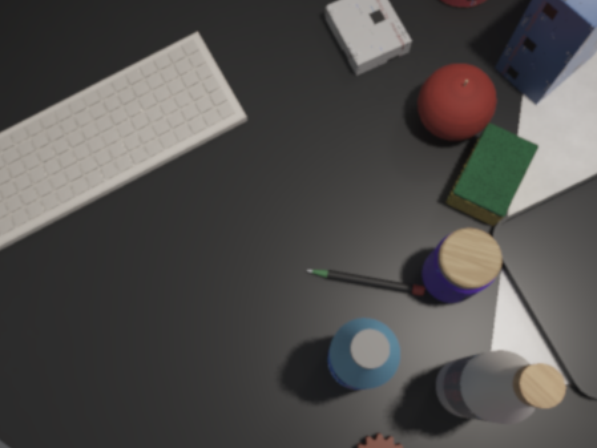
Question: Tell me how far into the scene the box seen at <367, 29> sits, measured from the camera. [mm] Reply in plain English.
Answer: About 734 mm.

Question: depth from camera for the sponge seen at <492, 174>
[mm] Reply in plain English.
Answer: I'd say 666 mm.

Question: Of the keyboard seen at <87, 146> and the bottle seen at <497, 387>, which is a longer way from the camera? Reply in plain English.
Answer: Probably the keyboard.

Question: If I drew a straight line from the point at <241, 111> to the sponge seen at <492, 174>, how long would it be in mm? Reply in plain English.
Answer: 290 mm

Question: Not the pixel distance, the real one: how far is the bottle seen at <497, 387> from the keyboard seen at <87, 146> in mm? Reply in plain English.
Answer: ~514 mm

